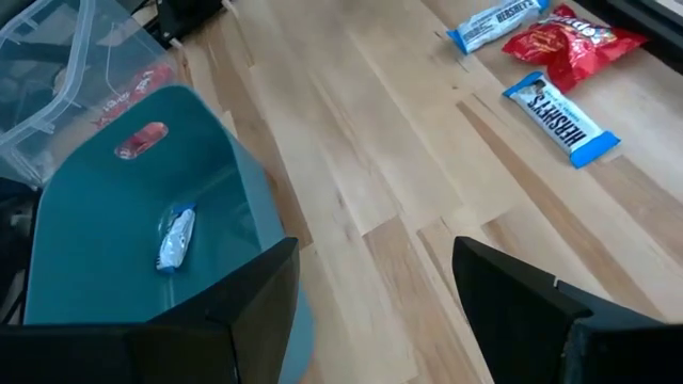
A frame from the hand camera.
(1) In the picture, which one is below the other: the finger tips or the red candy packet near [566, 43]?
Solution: the finger tips
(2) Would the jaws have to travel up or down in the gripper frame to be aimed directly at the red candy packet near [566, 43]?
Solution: up
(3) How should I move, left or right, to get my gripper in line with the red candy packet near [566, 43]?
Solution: right
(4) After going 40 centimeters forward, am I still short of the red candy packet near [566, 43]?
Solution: nope
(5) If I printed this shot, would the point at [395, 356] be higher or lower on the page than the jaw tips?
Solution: lower
